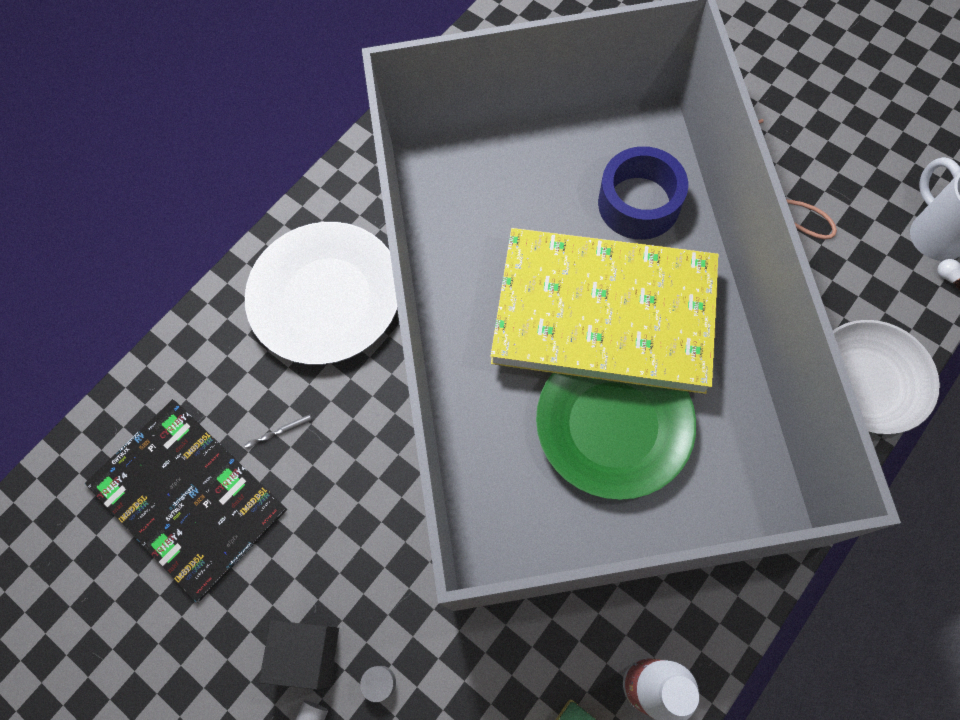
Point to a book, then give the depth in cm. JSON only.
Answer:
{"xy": [607, 310], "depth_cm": 86.1}

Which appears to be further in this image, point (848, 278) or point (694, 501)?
point (848, 278)

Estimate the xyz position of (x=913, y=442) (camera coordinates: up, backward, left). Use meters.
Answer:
(-0.192, -1.777, -1.010)

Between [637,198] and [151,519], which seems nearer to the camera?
[151,519]

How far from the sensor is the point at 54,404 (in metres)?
1.90

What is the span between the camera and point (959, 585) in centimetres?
113.2

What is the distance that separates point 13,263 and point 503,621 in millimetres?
1864

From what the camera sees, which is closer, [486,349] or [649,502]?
[649,502]

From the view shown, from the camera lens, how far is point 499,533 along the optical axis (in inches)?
32.52

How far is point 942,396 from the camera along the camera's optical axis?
1.81 m

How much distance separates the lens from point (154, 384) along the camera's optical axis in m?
0.91

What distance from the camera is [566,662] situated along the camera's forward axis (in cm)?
78.1

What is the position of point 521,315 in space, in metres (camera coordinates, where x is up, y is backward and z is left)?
(0.050, -0.861, -0.047)

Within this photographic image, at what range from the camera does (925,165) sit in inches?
38.00

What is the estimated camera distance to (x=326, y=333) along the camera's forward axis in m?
0.92

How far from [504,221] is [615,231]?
0.455 ft

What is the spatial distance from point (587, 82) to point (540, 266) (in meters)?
0.26

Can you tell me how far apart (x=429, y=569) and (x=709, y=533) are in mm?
302
